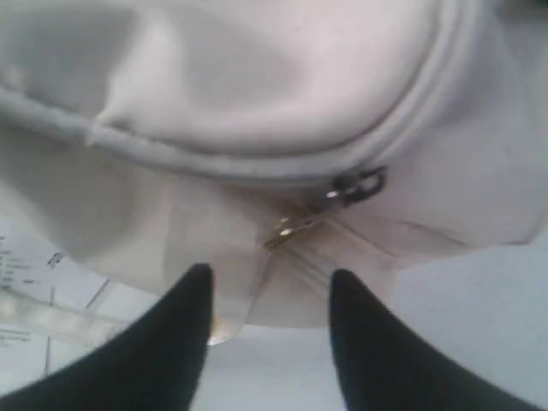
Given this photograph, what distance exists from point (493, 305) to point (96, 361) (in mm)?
245

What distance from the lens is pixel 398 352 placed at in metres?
0.078

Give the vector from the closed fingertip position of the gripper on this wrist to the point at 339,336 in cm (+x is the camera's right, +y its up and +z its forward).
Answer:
(1.7, -0.6, -1.2)

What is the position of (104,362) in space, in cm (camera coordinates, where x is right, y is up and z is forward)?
(-2.8, -2.9, 7.1)

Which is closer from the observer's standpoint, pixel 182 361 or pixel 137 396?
pixel 137 396

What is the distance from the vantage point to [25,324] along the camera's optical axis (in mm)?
273

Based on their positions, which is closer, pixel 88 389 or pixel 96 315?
pixel 88 389

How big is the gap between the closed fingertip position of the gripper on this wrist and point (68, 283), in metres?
0.202

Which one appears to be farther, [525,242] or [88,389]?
[525,242]

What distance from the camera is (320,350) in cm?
25.7

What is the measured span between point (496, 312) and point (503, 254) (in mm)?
34

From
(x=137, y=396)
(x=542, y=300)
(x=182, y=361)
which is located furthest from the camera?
(x=542, y=300)

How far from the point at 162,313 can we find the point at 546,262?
0.246 metres

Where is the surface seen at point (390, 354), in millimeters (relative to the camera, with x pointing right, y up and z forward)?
(21, -30, 77)

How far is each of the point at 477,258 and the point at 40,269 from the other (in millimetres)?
272

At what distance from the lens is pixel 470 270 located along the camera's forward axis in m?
0.255

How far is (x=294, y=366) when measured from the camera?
0.848 ft

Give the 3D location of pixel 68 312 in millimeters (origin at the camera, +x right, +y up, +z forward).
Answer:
(-130, -80, 271)

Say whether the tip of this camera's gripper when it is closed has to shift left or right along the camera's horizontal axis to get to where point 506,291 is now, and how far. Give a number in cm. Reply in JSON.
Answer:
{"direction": "right", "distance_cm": 13.9}

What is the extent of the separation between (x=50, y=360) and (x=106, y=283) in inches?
2.37

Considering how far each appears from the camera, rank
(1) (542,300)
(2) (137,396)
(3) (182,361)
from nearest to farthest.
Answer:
(2) (137,396), (3) (182,361), (1) (542,300)

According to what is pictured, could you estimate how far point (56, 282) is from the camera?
272 millimetres

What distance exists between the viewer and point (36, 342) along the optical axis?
10.70 inches

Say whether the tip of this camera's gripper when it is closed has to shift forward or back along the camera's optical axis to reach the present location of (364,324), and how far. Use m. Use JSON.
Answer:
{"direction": "back", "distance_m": 0.032}

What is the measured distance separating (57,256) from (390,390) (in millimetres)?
257

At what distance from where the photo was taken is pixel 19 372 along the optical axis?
0.892 ft

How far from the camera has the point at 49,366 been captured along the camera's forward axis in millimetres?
270
